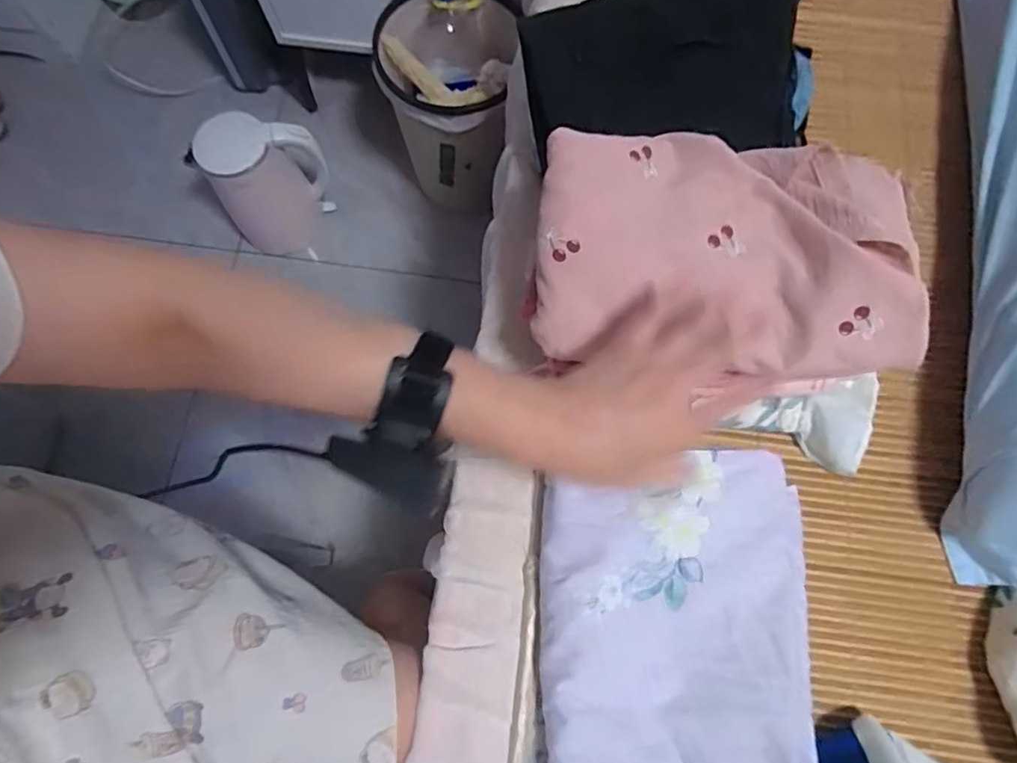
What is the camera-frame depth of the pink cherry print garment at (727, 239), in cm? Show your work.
Edge pixels: (535, 246), (926, 286)
Physical size parallel to the image plane ≈ 28.8 cm
Size in the image = √((926 − 535)² + (286 − 246)²) = 393 px
Focal length ≈ 590 px
Depth = focal length × physical size / size in the image = 590 × 28.8 / 393 = 43.2 cm
